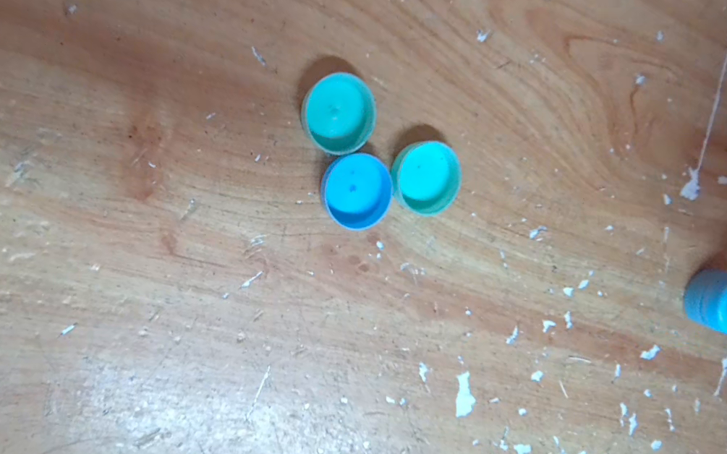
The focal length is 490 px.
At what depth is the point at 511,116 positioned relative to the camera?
8.30 inches

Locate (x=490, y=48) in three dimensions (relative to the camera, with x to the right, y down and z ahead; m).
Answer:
(0.047, -0.065, 0.202)

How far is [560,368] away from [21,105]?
0.244 metres

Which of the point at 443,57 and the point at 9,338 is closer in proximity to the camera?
the point at 9,338

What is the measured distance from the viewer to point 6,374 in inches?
5.87

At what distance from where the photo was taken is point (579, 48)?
0.715 ft

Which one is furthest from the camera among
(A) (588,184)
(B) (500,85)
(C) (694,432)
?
(C) (694,432)

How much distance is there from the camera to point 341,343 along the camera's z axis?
19.8 centimetres

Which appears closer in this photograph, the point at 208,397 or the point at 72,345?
the point at 72,345

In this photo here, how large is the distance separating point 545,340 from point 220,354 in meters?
0.147

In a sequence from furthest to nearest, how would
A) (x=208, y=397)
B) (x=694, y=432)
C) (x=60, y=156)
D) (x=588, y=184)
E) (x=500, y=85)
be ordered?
(x=694, y=432), (x=588, y=184), (x=500, y=85), (x=208, y=397), (x=60, y=156)

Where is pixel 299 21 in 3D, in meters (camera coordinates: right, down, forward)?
(-0.023, -0.068, 0.170)

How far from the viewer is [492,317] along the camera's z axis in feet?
0.737

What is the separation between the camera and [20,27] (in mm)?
135

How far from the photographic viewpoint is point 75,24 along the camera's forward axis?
14.1cm

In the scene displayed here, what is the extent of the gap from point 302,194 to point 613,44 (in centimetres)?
14.5

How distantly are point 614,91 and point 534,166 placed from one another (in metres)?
0.047

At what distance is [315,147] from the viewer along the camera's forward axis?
0.590ft

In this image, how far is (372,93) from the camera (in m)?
0.185

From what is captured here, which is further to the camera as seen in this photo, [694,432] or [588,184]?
[694,432]

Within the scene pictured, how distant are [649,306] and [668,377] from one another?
4.0cm

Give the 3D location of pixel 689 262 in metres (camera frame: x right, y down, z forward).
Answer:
(0.152, 0.016, 0.263)

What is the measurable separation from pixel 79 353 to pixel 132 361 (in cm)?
1.8
